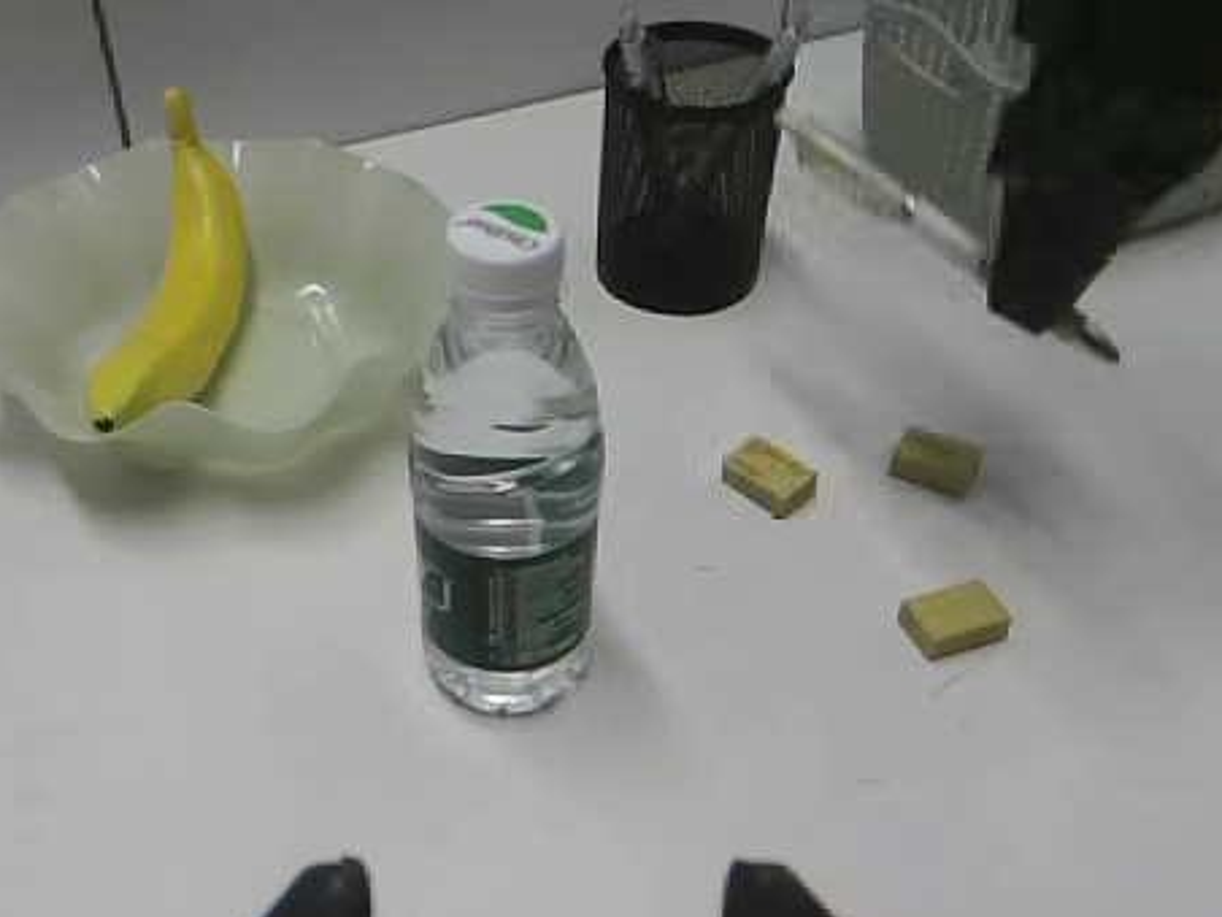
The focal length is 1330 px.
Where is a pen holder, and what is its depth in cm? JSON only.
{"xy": [696, 169], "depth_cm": 56.1}
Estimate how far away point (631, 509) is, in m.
0.52
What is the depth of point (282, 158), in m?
0.60
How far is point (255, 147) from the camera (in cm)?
60.3
